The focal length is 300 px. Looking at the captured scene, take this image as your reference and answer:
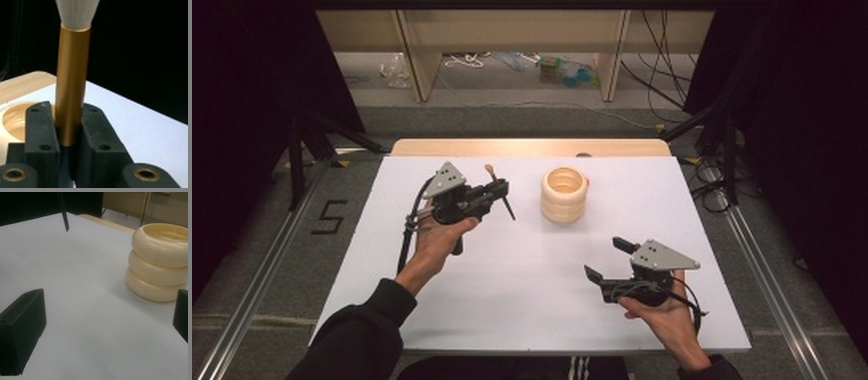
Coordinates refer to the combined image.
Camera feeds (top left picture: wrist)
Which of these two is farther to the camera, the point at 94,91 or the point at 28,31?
the point at 28,31

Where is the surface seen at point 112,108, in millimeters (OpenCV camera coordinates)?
(31, 26, 552)

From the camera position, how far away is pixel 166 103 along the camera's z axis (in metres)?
1.11

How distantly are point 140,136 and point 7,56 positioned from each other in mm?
1155

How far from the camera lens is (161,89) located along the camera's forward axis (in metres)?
1.11

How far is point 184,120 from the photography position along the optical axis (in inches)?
43.05

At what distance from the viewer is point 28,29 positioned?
1.40 metres

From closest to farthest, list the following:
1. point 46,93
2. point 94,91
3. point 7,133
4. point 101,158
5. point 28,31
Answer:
point 101,158 < point 7,133 < point 46,93 < point 94,91 < point 28,31

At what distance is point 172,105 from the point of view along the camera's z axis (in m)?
1.10

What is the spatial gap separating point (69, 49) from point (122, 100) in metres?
0.51

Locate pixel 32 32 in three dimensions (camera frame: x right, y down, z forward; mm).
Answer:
(-296, -295, 1423)

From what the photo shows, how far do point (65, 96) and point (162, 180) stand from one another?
36 mm

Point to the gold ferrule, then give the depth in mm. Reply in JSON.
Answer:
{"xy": [72, 79], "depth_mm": 88}

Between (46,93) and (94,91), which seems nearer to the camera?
(46,93)

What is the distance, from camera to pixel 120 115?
53.4cm

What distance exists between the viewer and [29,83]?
621 millimetres

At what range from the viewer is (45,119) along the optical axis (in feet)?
0.31

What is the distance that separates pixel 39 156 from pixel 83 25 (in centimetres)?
3.7
